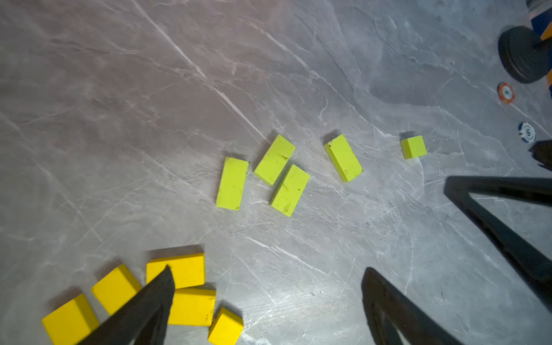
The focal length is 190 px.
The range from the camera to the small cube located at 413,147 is 303 millimeters.
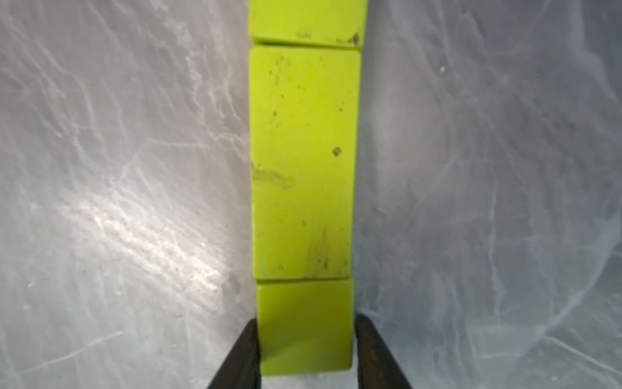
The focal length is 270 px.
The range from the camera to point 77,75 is 78 millimeters.
